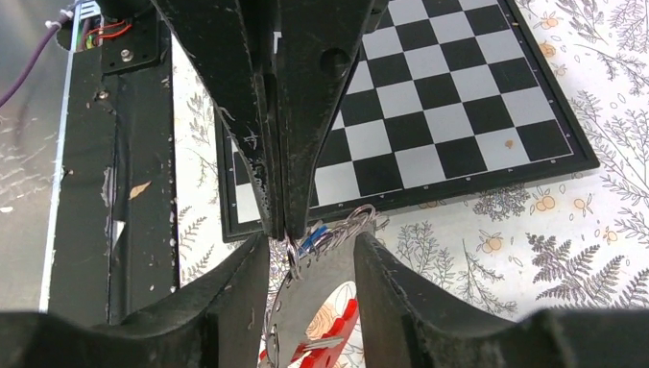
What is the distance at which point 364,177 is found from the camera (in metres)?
0.36

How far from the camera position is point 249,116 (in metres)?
0.12

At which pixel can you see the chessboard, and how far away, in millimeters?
(440, 100), 383 millimeters

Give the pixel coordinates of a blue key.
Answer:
[315, 237]

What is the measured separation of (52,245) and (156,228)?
0.343 feet

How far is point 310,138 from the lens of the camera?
0.12 m

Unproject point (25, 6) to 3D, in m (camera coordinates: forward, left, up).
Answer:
(0.548, 0.405, 0.240)

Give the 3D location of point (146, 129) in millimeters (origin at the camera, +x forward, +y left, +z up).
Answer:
(435, 189, 58)

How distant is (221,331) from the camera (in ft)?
0.24

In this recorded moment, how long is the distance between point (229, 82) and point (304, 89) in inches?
0.78

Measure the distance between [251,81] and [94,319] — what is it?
33.7cm

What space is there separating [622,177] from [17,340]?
0.42 meters

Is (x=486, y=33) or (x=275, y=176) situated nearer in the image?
(x=275, y=176)

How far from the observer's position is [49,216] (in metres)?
0.40

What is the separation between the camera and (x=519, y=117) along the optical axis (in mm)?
367

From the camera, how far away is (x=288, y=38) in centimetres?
9.7

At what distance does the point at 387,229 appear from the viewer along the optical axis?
0.36 metres

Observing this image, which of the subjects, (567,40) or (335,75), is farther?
(567,40)

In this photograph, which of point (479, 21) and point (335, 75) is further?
point (479, 21)
